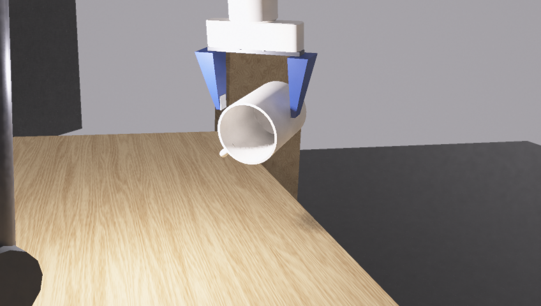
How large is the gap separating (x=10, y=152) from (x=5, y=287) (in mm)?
111

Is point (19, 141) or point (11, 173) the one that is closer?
point (11, 173)

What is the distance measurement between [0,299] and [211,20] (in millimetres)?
410

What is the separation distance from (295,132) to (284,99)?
0.052 m

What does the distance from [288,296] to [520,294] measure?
7.628 feet

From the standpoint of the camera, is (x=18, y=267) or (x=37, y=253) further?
(x=37, y=253)

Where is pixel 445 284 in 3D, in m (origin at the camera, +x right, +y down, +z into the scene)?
(0.865, 0.647, 2.692)

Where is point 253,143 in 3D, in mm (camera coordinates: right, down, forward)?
(-23, -13, 748)

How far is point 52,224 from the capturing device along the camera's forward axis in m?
0.874

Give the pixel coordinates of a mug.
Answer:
(254,128)

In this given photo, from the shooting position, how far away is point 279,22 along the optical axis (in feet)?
2.176

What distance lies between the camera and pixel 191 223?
899 millimetres

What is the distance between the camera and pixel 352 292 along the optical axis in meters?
0.702

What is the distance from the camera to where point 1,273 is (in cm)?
44.3

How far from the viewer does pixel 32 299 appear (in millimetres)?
470

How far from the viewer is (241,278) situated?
72.4cm

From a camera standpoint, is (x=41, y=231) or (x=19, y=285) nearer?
(x=19, y=285)

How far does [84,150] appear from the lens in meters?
1.306
